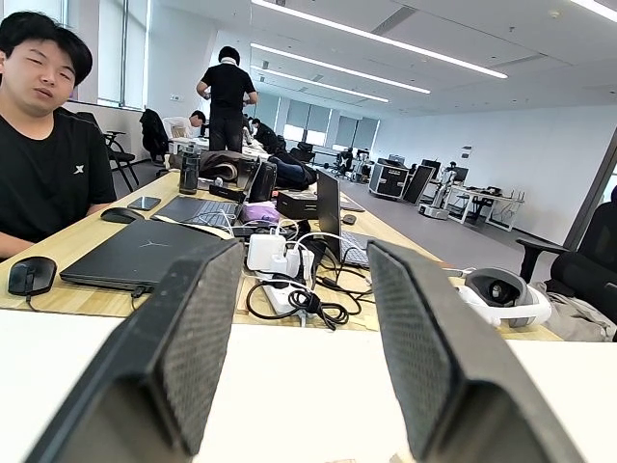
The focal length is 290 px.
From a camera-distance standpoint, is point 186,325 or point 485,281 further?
point 485,281

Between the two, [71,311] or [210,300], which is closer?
[210,300]

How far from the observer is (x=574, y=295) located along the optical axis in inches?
57.37

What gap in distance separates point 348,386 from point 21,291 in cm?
50.2

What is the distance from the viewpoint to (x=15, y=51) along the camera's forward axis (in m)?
0.662

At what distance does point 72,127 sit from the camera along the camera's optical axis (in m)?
0.854

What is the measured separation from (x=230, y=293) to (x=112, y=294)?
0.515 meters

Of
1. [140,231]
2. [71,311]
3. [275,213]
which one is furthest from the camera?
[275,213]

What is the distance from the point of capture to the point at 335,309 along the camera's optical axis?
0.586 m

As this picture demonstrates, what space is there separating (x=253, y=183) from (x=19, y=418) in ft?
3.095

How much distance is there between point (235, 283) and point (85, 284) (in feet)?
1.793

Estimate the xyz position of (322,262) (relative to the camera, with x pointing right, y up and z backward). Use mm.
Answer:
(45, -67, -835)

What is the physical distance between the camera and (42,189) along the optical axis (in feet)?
2.562

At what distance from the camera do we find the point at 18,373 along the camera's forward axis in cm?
31.7

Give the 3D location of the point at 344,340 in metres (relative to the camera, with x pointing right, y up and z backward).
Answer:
(0.065, -0.172, -0.499)

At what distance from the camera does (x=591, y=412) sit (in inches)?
17.76

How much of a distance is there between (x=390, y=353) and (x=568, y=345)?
80.6 centimetres

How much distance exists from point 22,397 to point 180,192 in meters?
1.038

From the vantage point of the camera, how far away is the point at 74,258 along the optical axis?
58.2 centimetres

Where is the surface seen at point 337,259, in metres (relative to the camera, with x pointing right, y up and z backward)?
(0.093, -0.061, -0.864)

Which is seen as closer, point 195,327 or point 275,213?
point 195,327

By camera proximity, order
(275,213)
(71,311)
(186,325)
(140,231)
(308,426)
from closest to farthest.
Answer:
(186,325)
(308,426)
(71,311)
(140,231)
(275,213)

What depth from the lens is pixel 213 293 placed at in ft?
0.245
